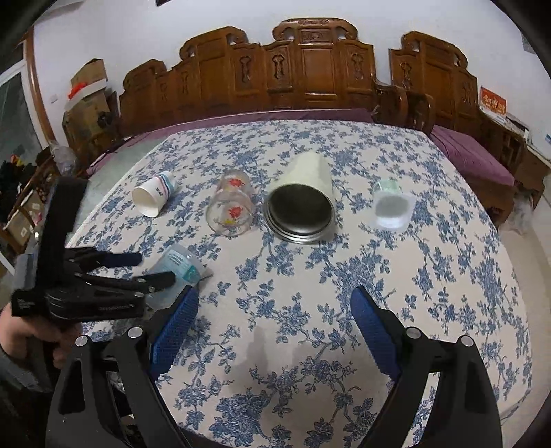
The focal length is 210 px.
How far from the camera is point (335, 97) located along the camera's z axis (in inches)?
41.91

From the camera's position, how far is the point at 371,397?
0.142 metres

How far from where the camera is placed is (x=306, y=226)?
28.9 cm

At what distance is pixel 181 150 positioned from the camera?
60.0 centimetres

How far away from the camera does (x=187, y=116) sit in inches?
52.19

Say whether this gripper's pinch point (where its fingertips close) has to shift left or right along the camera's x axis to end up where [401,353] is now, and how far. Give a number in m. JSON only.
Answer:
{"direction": "right", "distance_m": 0.049}

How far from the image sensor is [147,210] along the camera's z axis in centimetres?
36.8

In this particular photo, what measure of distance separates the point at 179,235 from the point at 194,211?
5.9 centimetres

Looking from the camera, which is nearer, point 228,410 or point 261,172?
point 228,410

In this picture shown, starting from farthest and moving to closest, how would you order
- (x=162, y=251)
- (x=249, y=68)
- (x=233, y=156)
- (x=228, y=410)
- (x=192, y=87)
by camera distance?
(x=192, y=87)
(x=249, y=68)
(x=233, y=156)
(x=162, y=251)
(x=228, y=410)

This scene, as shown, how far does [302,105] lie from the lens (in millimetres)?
1142

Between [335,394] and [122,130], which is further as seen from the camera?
[122,130]

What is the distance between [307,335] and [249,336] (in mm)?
61

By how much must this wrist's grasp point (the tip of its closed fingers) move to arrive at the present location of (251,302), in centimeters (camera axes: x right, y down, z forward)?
(-2.7, 4.4, 10.6)

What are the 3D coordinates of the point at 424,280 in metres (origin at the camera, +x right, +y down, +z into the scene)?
(0.193, 0.062, 0.218)

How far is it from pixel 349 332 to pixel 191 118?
164.0 cm

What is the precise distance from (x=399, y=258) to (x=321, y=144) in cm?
36.4

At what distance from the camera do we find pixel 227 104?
1.232 metres

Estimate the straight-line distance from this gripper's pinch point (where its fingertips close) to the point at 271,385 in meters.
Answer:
0.119

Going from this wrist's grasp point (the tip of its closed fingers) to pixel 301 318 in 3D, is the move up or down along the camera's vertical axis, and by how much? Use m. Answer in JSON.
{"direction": "down", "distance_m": 0.057}

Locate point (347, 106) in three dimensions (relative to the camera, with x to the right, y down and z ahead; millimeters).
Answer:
(444, -765, 1074)

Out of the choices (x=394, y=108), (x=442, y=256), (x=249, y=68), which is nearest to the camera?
(x=442, y=256)

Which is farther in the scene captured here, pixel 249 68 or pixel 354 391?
pixel 249 68

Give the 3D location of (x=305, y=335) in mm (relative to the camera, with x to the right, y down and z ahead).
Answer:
(32, 107, 202)

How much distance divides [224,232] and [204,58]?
4.878 ft

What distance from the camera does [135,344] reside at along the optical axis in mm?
62

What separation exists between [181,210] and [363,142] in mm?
474
